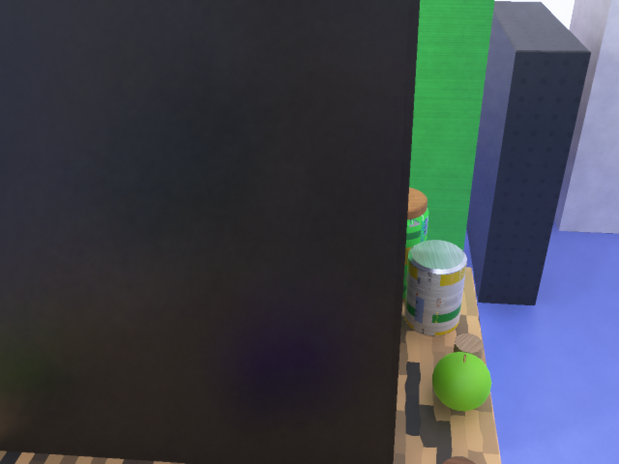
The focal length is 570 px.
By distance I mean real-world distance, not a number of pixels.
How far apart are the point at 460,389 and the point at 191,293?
1.038 feet

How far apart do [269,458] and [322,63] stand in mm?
410

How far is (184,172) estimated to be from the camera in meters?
0.411

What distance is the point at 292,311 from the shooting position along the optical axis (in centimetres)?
47.0

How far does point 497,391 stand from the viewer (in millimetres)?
1667

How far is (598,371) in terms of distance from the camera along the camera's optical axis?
67.27 inches

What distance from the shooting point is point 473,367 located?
0.614m

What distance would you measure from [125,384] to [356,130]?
340 millimetres

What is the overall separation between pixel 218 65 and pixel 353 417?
342mm

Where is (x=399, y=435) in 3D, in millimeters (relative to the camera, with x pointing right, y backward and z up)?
(99, -616, -223)

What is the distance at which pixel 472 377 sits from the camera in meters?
0.607

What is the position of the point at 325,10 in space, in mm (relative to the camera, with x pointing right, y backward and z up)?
(10, -338, 133)

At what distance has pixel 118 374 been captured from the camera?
1.766 feet

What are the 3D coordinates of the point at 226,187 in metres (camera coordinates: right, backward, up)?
(-0.060, -0.413, 0.033)

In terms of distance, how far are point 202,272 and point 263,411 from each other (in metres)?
0.167

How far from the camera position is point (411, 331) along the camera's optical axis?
0.754 metres

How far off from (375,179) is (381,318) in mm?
128

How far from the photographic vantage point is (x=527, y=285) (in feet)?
6.348
